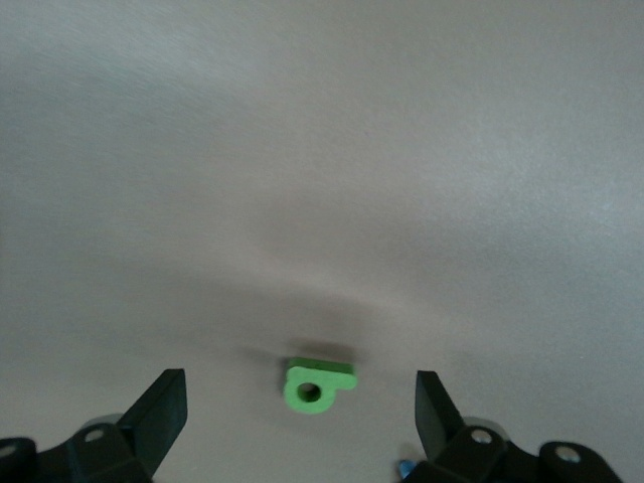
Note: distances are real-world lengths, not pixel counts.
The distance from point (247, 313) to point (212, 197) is 5.4 centimeters.
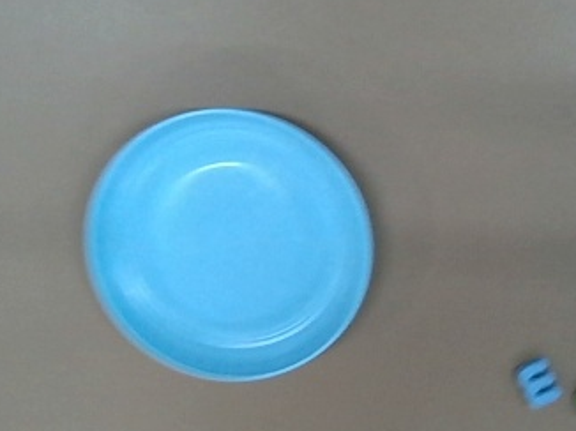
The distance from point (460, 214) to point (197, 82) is 20.8 centimeters.
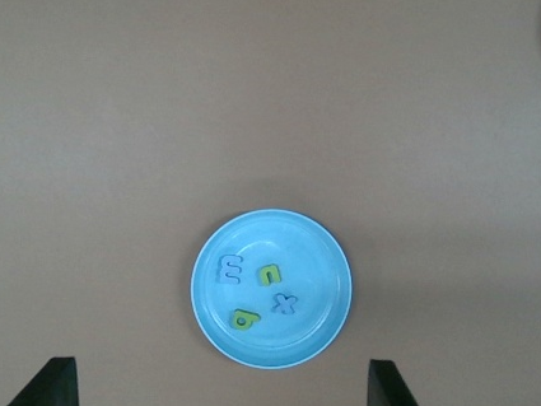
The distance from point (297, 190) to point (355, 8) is 24.7 centimeters.
